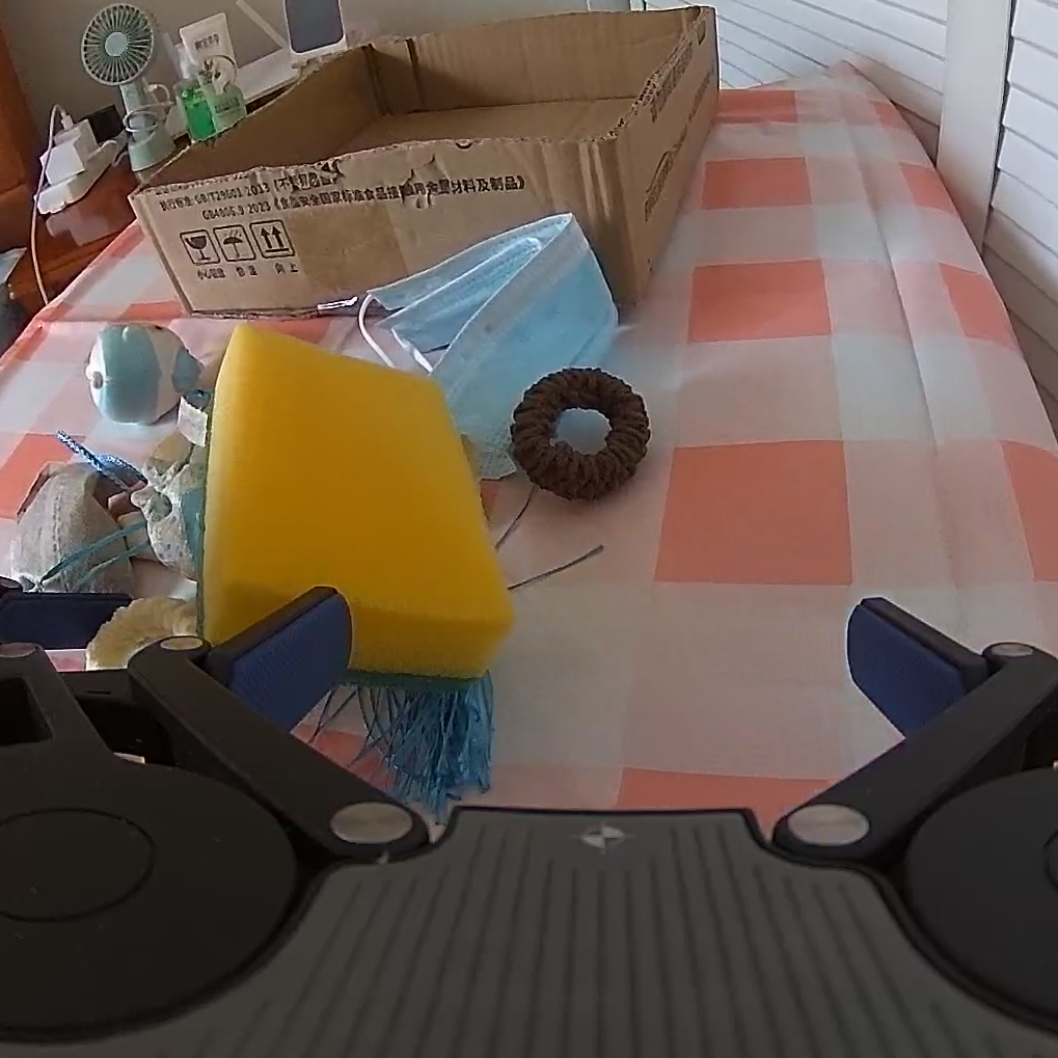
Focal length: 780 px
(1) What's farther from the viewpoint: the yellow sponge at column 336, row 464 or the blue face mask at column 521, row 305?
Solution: The blue face mask
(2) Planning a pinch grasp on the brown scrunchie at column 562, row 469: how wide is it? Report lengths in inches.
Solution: 1.7 in
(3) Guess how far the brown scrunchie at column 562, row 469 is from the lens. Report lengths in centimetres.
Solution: 23.5 cm
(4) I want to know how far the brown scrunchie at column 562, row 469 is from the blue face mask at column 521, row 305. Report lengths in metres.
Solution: 0.065 m
